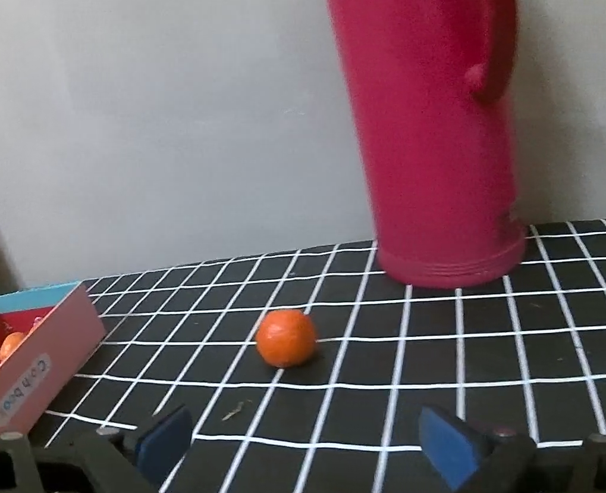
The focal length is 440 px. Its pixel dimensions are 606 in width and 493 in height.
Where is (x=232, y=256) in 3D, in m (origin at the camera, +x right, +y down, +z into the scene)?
(-0.084, 0.011, 0.525)

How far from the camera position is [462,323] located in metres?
0.282

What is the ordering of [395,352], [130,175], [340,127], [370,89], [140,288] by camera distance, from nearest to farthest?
[395,352] < [370,89] < [340,127] < [140,288] < [130,175]

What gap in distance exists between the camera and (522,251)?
0.332 meters

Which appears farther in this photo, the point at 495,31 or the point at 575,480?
the point at 495,31

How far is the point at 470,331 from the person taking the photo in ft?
0.895

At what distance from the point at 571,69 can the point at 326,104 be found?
244mm

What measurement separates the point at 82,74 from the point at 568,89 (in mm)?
539

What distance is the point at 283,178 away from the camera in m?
0.470

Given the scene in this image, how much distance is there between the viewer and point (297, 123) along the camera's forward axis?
441 mm

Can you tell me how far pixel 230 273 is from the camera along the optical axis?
44.5 cm

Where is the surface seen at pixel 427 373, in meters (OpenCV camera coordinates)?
(0.075, 0.074, 0.248)

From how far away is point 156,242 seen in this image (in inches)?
21.64

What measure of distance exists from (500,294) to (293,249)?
25.4cm

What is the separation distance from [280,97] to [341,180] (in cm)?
10.6

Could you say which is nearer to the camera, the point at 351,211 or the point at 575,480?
the point at 575,480

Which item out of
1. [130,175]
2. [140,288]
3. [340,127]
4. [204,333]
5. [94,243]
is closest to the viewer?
[204,333]

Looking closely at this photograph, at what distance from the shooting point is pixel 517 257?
32.6 cm

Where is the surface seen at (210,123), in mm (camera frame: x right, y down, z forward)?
(-100, -136, 464)

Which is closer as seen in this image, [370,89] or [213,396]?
[213,396]

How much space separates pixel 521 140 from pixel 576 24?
0.440ft

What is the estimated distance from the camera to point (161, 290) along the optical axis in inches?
17.69

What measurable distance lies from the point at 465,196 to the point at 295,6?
25.2 centimetres
